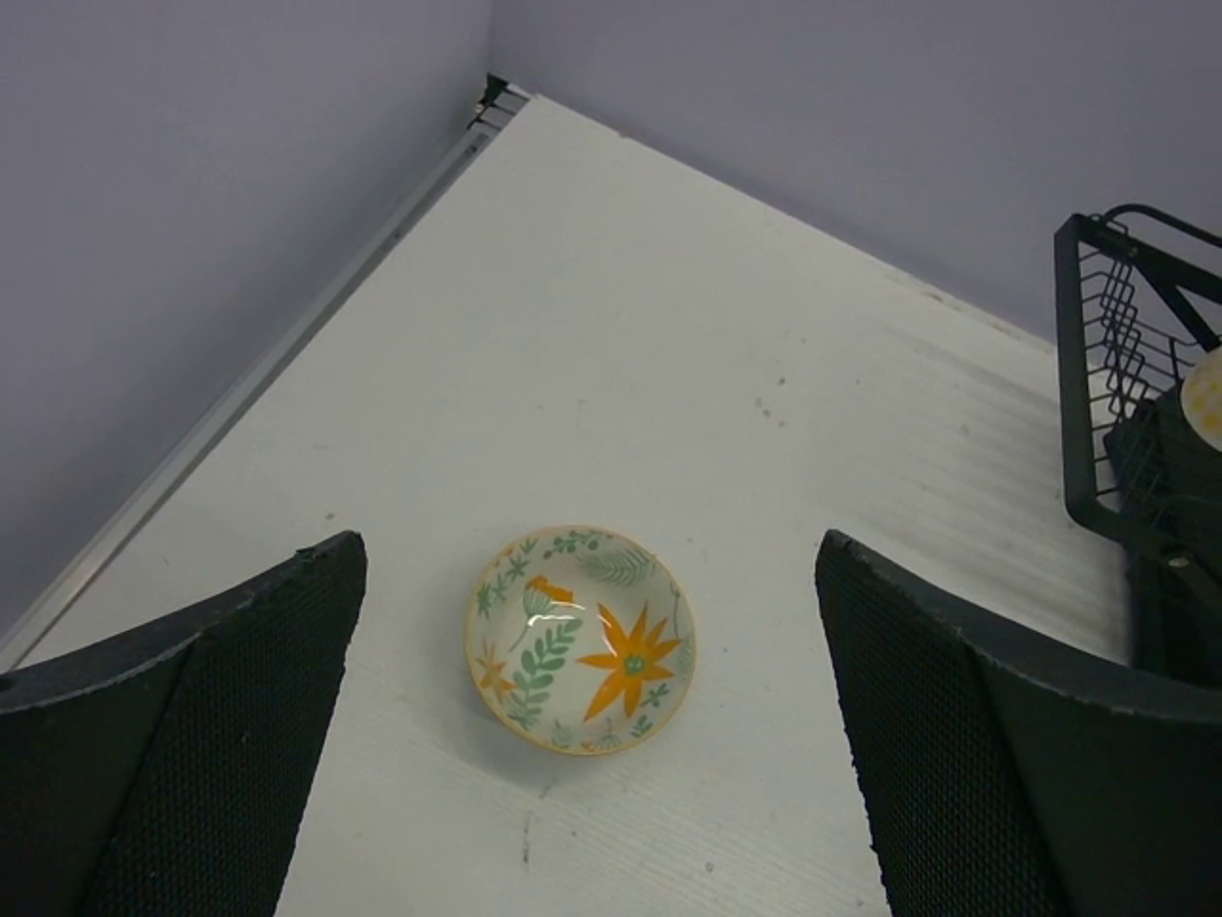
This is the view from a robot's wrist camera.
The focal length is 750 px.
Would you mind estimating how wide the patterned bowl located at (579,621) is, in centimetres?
11.8
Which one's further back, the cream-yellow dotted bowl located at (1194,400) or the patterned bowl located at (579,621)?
cream-yellow dotted bowl
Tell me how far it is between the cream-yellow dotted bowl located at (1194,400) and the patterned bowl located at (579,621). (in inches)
17.6
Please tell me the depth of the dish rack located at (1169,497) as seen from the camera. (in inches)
20.9
